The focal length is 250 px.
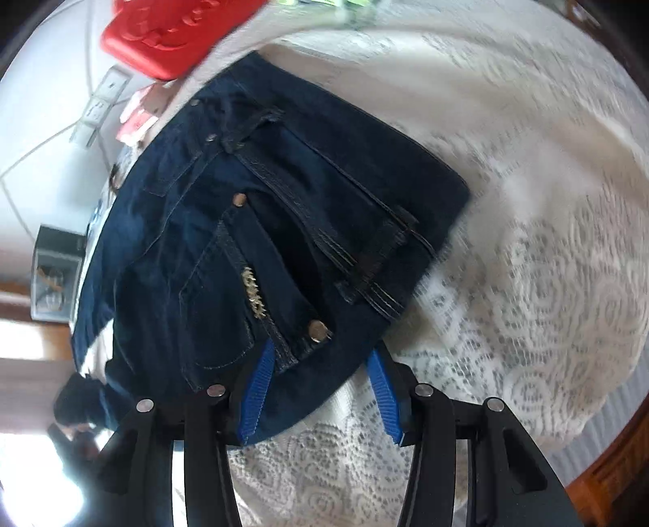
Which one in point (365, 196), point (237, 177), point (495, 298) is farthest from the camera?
point (237, 177)

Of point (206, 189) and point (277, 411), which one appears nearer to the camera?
point (277, 411)

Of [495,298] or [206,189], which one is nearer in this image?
[495,298]

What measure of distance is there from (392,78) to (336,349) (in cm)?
17.4

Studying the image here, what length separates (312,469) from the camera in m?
0.117

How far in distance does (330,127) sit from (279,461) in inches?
8.47

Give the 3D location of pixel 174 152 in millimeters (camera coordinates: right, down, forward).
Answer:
(-163, -140, 217)

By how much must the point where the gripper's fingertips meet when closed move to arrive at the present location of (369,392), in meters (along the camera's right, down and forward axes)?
(0.023, 0.019, -0.020)

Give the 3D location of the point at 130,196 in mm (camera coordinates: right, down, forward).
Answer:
(-266, -114, 259)

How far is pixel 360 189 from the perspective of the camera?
120mm

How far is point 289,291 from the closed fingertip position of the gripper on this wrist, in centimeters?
3.4

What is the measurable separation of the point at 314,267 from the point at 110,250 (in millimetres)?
352

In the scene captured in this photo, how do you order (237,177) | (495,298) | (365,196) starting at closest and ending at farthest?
1. (495,298)
2. (365,196)
3. (237,177)

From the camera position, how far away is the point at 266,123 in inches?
6.10

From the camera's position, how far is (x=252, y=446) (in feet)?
0.458

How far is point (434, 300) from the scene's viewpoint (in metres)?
0.103

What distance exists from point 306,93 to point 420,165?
10.6cm

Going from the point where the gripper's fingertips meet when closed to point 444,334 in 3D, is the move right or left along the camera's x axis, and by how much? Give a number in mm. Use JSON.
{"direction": "right", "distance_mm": 54}

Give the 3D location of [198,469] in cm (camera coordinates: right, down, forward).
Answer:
(-2.9, 4.6, 4.0)

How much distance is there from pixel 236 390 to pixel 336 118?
15.5cm

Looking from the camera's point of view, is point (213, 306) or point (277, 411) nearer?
point (277, 411)

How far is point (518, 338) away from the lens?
83mm

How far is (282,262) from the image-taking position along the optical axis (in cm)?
13.3

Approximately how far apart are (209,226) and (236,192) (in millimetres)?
33

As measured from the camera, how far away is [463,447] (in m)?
0.084

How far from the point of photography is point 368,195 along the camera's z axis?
118mm

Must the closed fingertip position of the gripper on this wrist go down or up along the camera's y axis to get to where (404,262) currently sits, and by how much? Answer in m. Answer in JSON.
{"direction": "up", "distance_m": 0.043}
